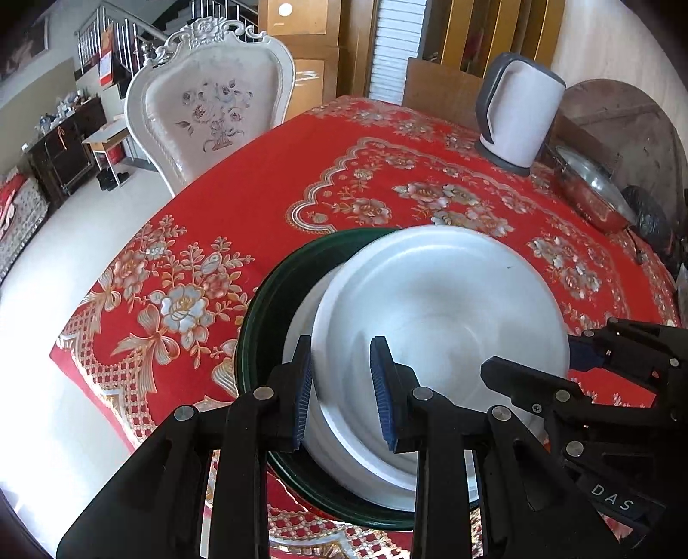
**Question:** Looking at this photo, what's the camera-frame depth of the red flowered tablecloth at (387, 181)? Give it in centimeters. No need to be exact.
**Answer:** 34 cm

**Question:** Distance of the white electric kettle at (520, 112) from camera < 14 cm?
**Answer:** No

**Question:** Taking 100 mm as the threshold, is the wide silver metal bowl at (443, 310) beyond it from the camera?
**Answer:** Yes

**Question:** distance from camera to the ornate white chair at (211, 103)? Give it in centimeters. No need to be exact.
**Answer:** 52 cm

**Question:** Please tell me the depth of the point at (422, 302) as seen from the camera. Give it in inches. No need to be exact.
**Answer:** 6 in

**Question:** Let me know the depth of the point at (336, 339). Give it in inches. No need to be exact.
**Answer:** 4 in

